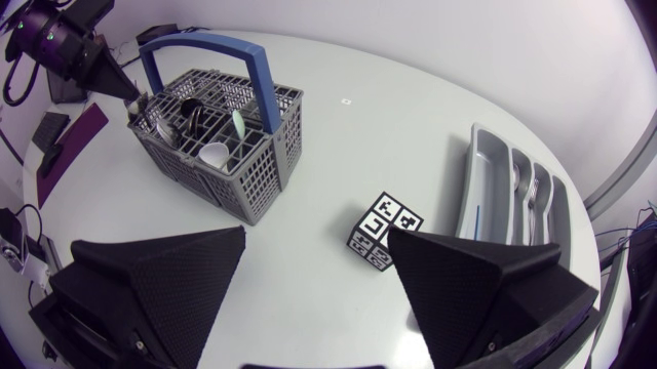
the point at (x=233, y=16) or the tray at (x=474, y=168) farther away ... point at (x=233, y=16)
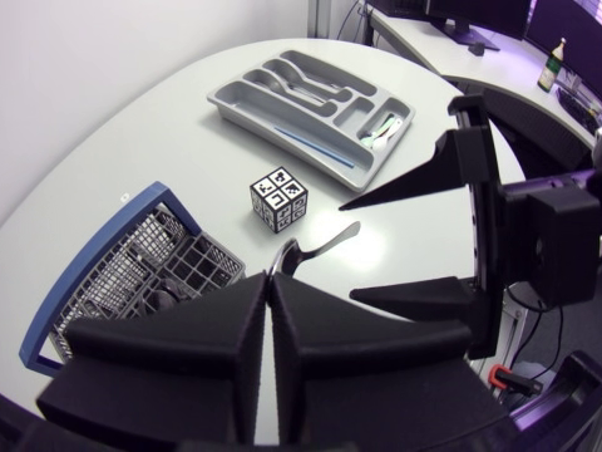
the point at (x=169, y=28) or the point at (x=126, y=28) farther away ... point at (x=169, y=28)
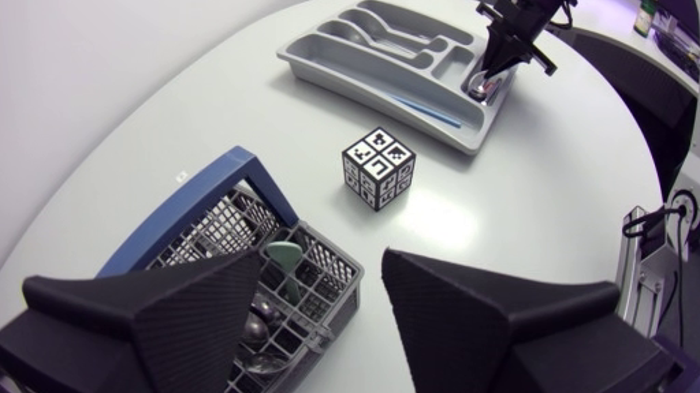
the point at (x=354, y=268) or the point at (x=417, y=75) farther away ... point at (x=417, y=75)
